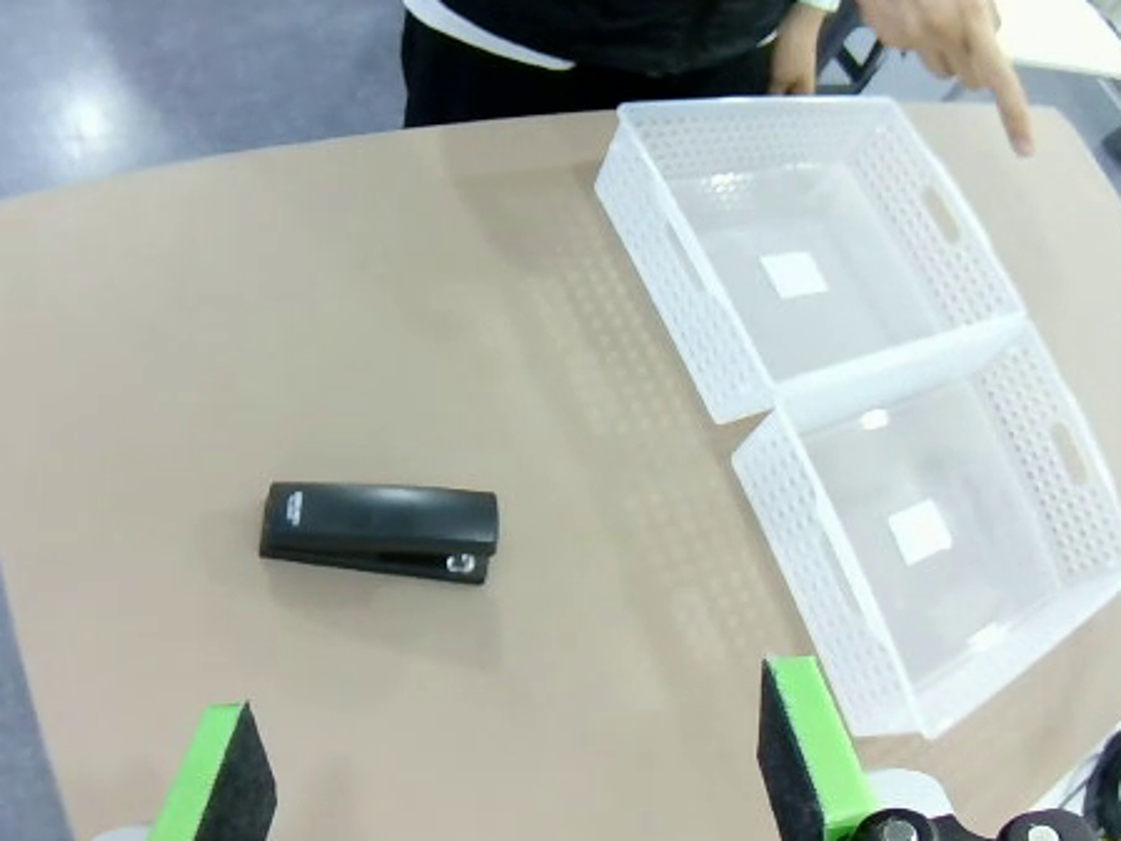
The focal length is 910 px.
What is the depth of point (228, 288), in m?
0.515
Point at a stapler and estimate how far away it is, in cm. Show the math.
Pixel: (380, 532)
Edge pixels: (264, 516), (498, 540)
Size in the image = sqrt((498 - 264)**2 + (540 - 516)**2) = 235 px
Actual size ~ 11.3 cm
Distance = focal length * actual size / size in the image = 910 * 11.3 / 235 = 43.8 cm
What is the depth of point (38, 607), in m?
0.418
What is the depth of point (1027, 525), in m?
0.600
